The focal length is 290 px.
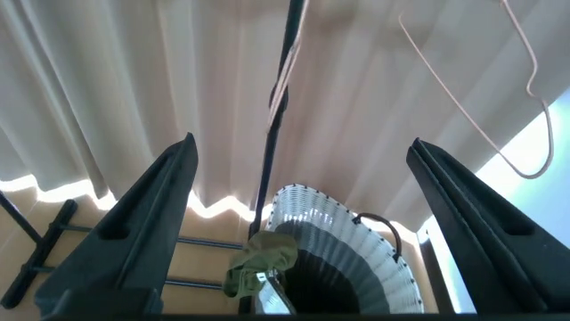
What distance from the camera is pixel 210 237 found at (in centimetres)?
107.3

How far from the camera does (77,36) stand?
66.7 centimetres

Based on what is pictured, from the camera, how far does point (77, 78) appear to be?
0.730 m

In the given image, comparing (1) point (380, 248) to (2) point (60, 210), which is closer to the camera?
(1) point (380, 248)

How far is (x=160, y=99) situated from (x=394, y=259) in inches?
29.62

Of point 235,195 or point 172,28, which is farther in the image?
point 235,195

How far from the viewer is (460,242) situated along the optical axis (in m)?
0.115

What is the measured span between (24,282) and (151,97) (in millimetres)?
694

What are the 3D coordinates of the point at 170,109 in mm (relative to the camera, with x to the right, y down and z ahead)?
(-331, -152, 853)

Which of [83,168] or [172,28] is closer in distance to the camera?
[172,28]

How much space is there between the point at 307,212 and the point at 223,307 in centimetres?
43.2

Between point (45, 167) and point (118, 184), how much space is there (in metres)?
0.225

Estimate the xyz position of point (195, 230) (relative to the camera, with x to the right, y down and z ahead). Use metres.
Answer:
(-0.325, 0.258, 1.078)

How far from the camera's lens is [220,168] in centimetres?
104.5

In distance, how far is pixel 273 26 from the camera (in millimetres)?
692

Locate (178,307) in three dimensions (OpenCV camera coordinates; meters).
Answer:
(-0.336, 0.470, 0.928)

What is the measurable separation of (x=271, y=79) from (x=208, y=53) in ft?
0.568

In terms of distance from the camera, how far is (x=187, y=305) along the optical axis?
3.055ft

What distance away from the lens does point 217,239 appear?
107.3 cm

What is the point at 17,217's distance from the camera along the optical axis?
0.955 metres

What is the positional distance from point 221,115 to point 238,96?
8.9 centimetres
